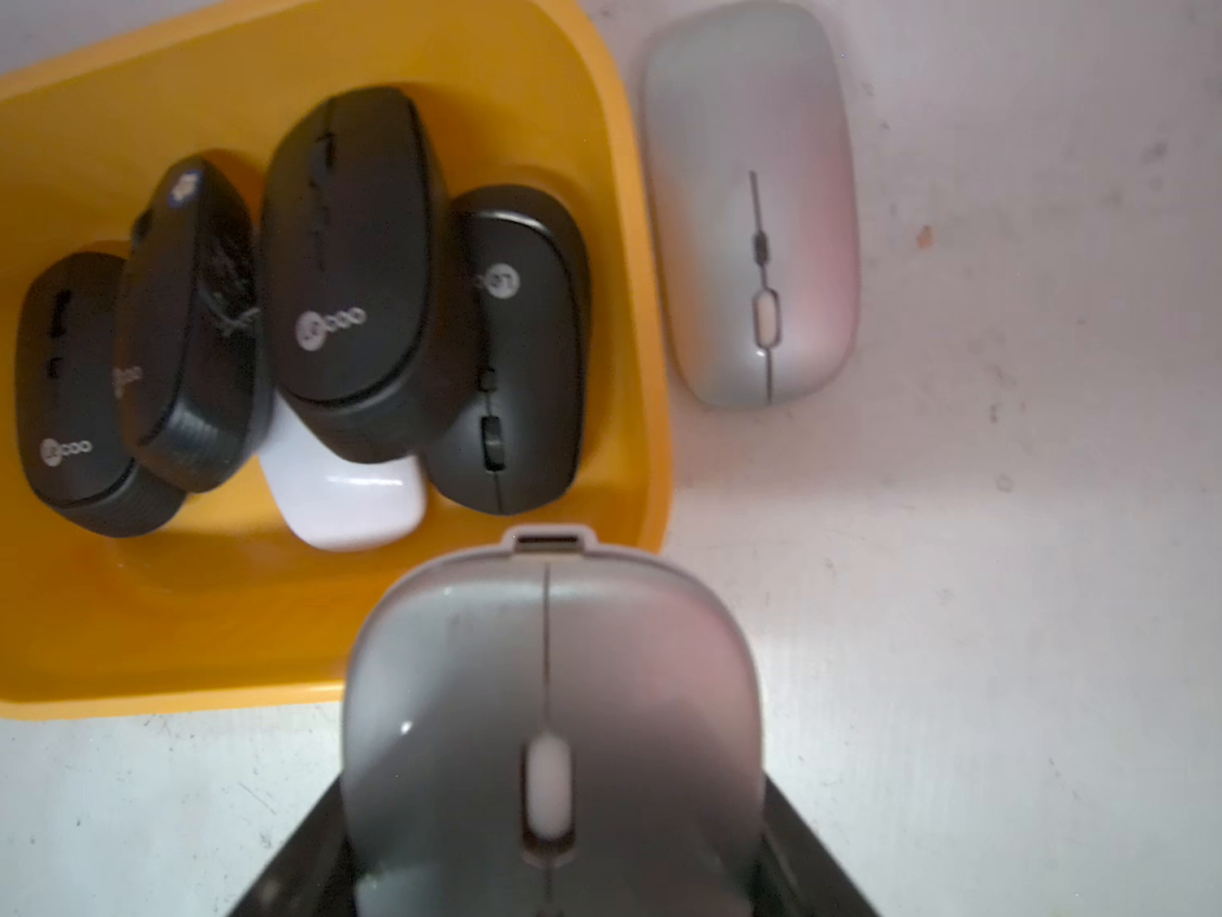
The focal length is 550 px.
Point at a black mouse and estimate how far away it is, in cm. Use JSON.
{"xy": [370, 306], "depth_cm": 13.8}
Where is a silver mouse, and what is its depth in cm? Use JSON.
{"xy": [554, 719], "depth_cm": 7.2}
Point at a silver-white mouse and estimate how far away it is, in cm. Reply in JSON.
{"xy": [749, 167], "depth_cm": 16.1}
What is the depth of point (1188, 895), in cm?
18.2
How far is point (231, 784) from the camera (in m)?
0.236
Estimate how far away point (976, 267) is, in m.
0.173
